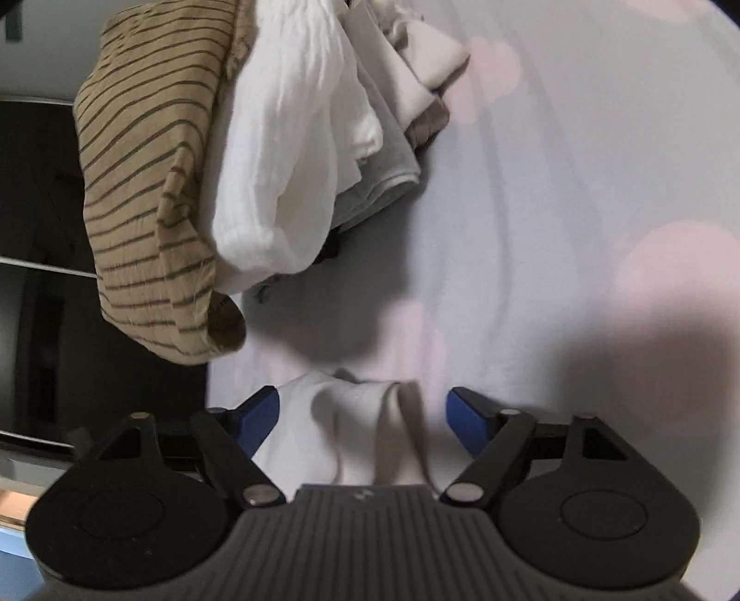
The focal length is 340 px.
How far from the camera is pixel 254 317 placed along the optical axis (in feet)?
1.057

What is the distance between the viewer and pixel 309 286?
243 millimetres

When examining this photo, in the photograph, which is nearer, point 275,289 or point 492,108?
point 492,108

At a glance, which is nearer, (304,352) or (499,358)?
(499,358)

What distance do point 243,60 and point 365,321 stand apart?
14.7 cm

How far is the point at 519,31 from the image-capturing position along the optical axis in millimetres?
127

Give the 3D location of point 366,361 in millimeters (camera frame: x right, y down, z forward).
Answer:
(-3, 26, 183)

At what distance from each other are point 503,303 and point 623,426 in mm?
65

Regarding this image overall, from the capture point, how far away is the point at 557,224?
112mm

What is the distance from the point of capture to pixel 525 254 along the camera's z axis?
0.121 meters

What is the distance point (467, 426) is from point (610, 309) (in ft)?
0.200

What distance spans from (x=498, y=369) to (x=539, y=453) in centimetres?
4.5

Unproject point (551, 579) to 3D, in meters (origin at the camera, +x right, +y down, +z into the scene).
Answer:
(0.026, 0.038, 0.034)

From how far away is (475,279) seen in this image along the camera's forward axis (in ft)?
0.451

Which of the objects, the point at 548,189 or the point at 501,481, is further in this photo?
the point at 548,189

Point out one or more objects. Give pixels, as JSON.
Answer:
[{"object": "white shirt", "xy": [352, 426]}]

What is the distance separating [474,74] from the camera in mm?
149

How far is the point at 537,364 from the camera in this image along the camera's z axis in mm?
112
